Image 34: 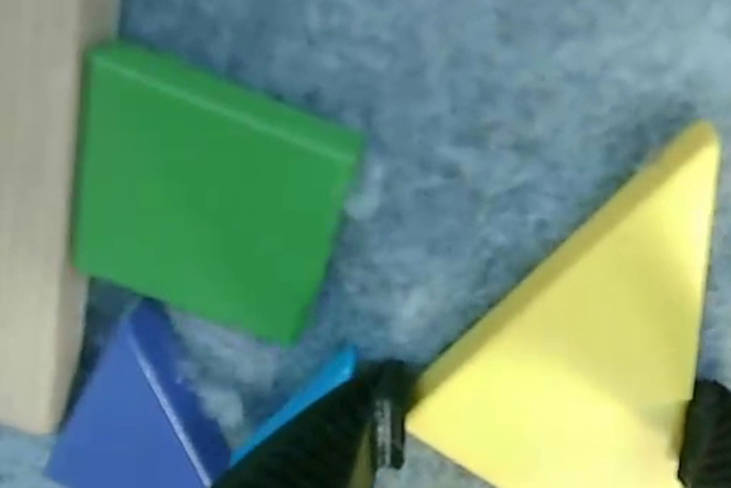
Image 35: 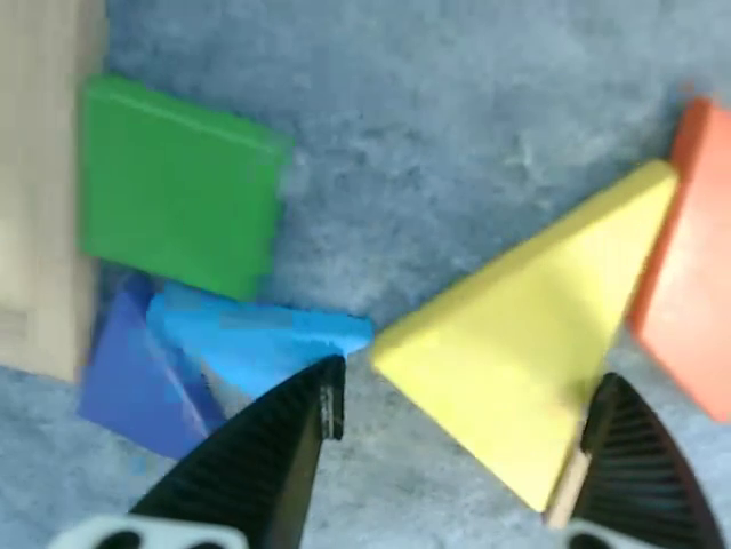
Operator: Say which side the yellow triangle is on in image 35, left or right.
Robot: Right
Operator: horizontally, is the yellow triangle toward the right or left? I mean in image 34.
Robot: Right
